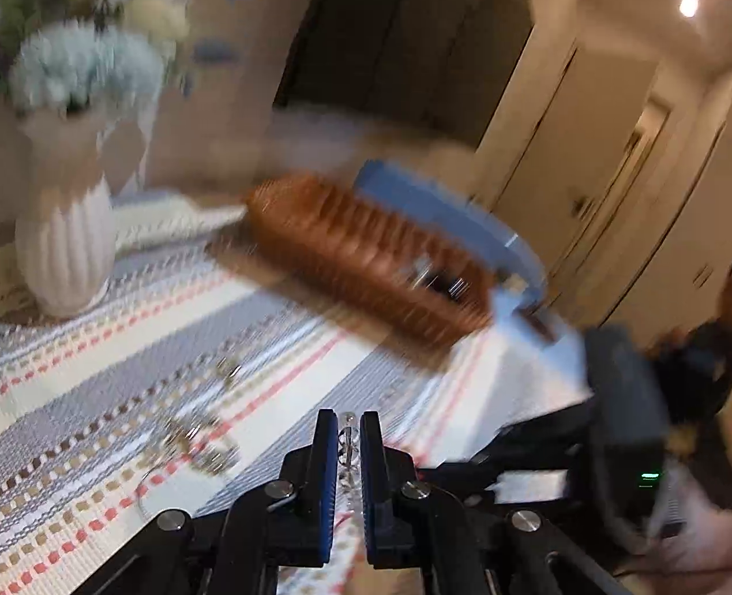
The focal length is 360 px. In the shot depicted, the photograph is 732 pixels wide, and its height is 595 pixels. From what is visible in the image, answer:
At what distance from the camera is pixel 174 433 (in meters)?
0.194

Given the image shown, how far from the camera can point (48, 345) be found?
18.9 centimetres

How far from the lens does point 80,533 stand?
113 millimetres

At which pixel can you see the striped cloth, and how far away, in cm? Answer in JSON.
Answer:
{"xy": [67, 407], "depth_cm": 16.5}

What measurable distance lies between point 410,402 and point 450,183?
4.488 ft

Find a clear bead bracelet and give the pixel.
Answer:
(351, 448)

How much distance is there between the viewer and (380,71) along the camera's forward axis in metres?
0.422

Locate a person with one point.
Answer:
(719, 338)

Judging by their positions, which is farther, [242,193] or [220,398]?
[242,193]

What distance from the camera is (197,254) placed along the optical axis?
348 millimetres

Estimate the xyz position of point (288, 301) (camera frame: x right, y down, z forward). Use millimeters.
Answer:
(-77, 3, 347)

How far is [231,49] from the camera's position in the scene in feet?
0.910

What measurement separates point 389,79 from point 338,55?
0.134 meters

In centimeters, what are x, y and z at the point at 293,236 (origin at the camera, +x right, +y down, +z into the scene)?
(-6.8, -5.8, 32.8)

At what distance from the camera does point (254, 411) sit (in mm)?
235

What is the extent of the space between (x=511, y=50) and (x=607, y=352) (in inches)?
41.92

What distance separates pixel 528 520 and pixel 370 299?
30.0cm

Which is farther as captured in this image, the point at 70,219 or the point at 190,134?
the point at 190,134

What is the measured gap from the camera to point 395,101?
19.82 inches

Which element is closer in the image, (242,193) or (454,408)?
(454,408)
